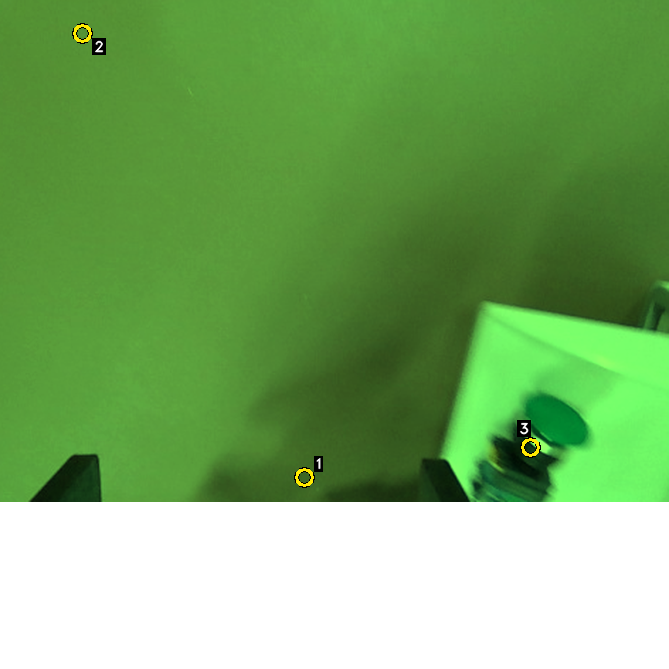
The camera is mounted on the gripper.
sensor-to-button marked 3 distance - 31.4 centimeters.
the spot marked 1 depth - 45.5 centimeters.
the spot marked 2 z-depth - 36.6 centimeters.
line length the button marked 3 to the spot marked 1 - 21.2 centimeters.
